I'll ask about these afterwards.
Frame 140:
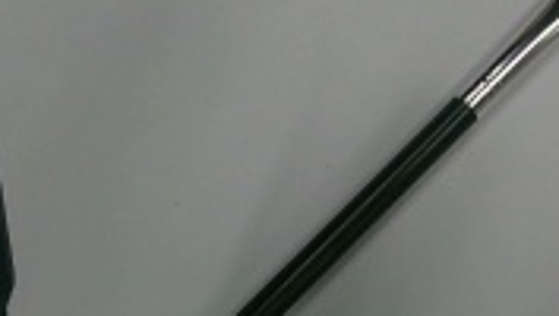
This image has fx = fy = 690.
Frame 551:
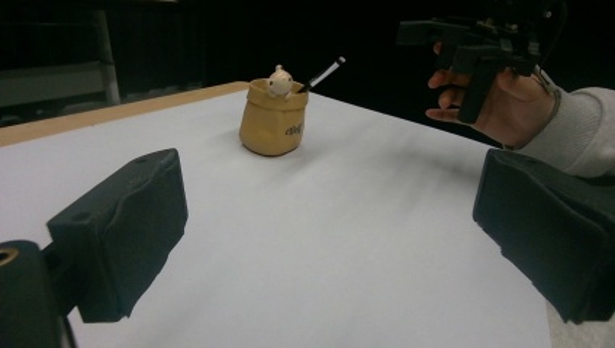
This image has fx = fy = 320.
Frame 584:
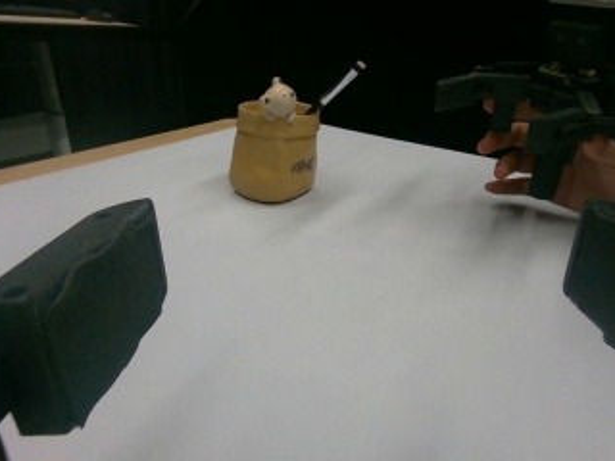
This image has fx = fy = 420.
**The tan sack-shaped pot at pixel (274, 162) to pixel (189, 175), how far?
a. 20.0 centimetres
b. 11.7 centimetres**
b.

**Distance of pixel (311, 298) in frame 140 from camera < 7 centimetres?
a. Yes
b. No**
b.

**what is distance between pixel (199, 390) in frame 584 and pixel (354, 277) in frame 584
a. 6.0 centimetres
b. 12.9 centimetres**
b.

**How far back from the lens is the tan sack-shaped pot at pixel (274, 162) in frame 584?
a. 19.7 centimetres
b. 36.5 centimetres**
b.

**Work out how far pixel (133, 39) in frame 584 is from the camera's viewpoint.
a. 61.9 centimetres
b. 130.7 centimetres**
b.

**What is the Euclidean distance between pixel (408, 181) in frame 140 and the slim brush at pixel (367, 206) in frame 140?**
1.1 centimetres

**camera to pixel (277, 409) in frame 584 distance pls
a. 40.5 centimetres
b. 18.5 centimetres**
b.

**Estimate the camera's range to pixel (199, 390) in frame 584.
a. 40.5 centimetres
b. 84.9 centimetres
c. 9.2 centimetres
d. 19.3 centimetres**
d.

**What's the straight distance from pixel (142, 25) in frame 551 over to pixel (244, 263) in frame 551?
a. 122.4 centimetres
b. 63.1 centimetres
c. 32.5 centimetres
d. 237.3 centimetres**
d.

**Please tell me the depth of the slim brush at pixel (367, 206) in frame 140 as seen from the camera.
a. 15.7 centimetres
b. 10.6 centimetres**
a.

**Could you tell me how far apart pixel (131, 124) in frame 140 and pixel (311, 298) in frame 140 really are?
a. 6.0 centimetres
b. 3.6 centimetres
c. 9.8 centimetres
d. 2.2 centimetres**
a.

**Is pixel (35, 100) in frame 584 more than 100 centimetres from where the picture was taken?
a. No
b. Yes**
b.

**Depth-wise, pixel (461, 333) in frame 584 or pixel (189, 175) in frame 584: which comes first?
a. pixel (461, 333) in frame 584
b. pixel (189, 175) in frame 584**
a.

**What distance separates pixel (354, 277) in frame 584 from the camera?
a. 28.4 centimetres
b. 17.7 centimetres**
a.

